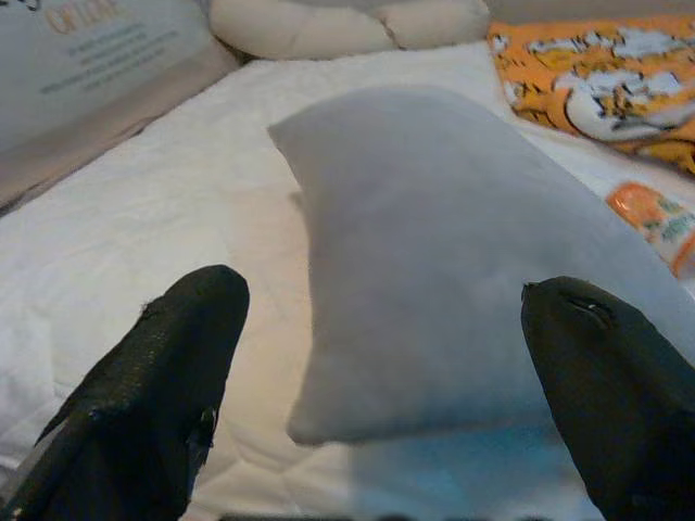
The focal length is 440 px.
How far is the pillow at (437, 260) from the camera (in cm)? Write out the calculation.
Real span ≈ 21.6 cm
Endpoints: (310, 268), (650, 248)
Span in the image = √((650 - 310)² + (268 - 248)²) = 341 px
Depth = focal length · real span / span in the image = 440 · 21.6 / 341 = 27.9 cm
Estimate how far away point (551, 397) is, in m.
0.09
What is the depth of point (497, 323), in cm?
23.0
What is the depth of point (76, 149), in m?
0.80
